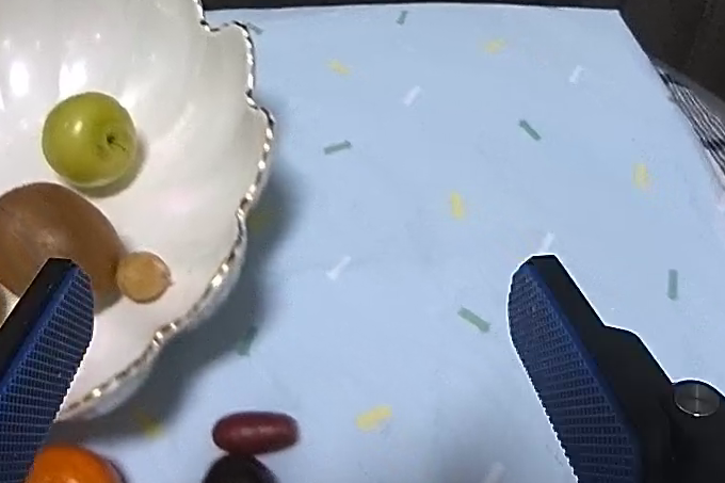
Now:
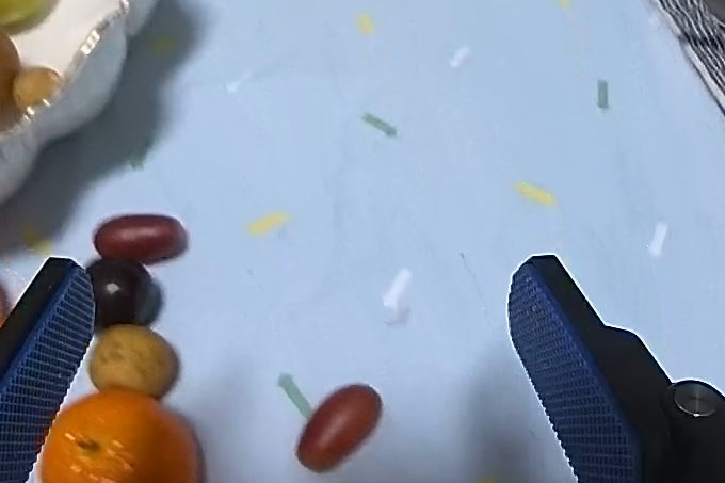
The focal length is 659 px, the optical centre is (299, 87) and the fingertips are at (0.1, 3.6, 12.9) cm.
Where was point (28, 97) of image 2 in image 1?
[132, 285]
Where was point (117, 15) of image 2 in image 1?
[235, 227]
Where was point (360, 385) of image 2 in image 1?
out of view
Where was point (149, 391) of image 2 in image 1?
out of view
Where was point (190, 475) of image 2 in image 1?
out of view
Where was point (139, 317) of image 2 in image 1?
out of view
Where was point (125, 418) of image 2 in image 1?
out of view
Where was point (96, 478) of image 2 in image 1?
out of view
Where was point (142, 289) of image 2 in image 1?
out of view
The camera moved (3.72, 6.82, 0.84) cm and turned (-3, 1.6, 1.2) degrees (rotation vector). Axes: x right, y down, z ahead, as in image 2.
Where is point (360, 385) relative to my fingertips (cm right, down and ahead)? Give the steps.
Match in image 1: out of view, so can't triangulate
Depth by eye ~ 18.0 cm
Right of the camera ~ 1.8 cm
Down from the camera ~ 8.8 cm
From the fingertips = (right, down, depth) - fingertips = (1.8, 8.8, 18.0) - (0.1, 3.6, 12.9) = (1.7, 5.2, 5.1) cm
Would the fingertips close on that exact spot? no
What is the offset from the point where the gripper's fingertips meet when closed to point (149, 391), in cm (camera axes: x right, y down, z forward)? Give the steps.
Match in image 1: out of view, so can't triangulate
Depth by eye ~ 18.3 cm
Right of the camera ~ -4.6 cm
Down from the camera ~ 9.3 cm
From the fingertips = (right, down, depth) - fingertips = (-4.6, 9.3, 18.3) - (0.1, 3.6, 12.9) = (-4.7, 5.7, 5.4) cm
Would the fingertips close on that exact spot? no
